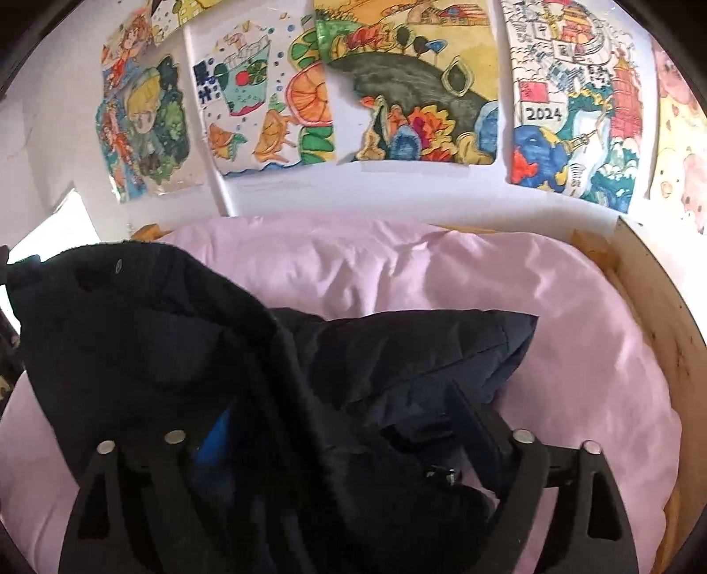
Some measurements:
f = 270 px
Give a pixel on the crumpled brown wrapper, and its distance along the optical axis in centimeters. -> Crumpled brown wrapper not found
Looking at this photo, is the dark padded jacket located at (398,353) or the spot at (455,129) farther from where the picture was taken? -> spot at (455,129)
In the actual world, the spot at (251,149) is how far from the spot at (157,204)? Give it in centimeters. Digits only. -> 38.7
